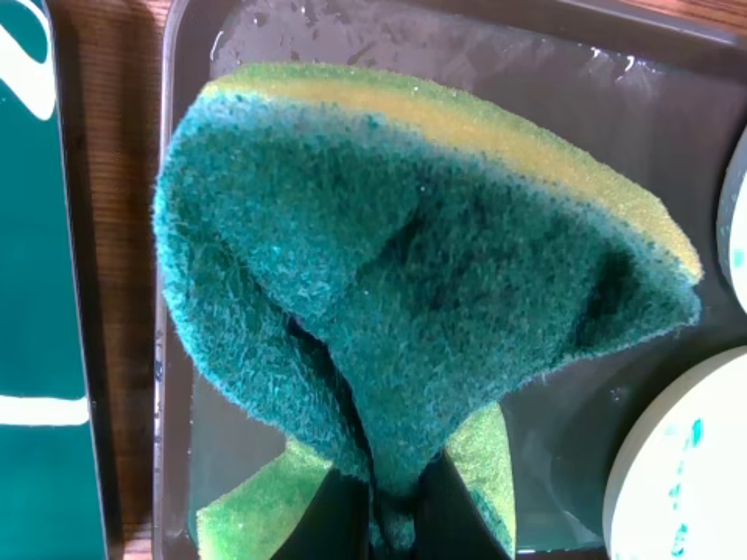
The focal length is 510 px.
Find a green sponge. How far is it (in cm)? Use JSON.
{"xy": [411, 255], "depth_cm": 6.8}
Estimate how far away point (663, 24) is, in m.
0.198
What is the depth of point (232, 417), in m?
0.226
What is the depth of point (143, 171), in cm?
18.5
